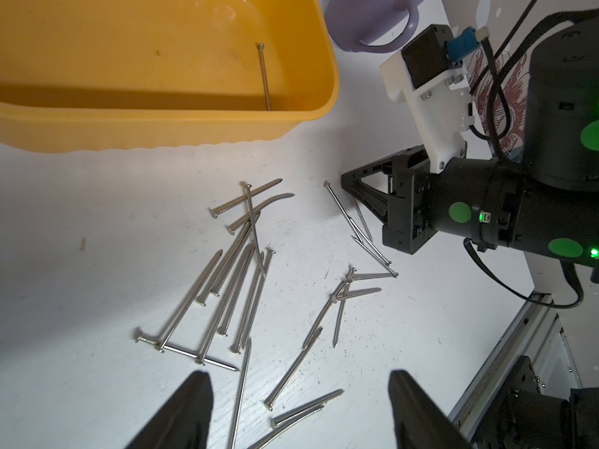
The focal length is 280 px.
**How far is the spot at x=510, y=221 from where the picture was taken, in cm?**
Around 16.9 centimetres.

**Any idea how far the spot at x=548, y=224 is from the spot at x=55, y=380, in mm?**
Around 280 millimetres.

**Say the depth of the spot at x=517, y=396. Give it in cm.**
Around 38.8 centimetres.

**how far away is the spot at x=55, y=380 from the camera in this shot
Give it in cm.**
Around 15.1 centimetres.

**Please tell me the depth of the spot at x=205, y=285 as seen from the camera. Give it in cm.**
Around 20.3 centimetres.

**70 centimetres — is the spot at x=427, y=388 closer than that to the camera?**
Yes.

